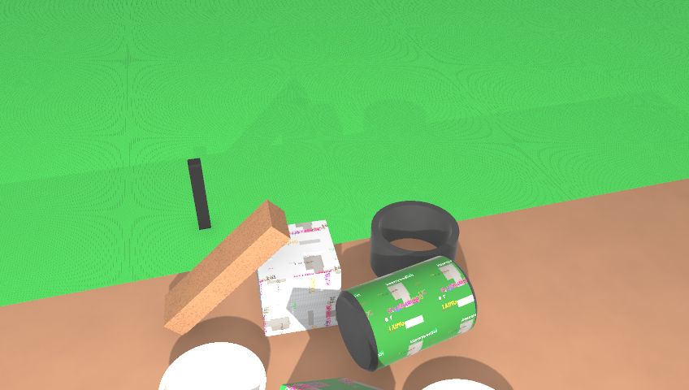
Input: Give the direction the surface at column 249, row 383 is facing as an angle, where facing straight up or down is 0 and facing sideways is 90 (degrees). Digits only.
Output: 52
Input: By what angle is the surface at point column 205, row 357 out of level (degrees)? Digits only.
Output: 69
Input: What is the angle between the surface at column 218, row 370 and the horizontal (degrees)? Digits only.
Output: 50
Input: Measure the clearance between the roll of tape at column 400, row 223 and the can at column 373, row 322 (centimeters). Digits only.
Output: 0.7
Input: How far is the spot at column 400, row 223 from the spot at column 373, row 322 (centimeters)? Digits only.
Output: 19.5
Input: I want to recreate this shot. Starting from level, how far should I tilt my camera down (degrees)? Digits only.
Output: 36
